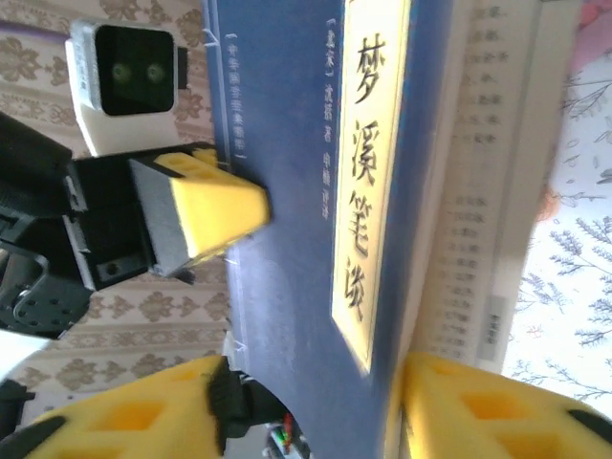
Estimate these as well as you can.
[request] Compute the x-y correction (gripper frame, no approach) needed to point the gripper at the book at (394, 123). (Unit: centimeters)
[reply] right by 1.7 cm / up by 5.9 cm
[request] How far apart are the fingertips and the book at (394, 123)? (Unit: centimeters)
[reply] roughly 6.2 cm
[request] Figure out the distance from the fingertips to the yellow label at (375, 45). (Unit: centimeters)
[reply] roughly 7.8 cm
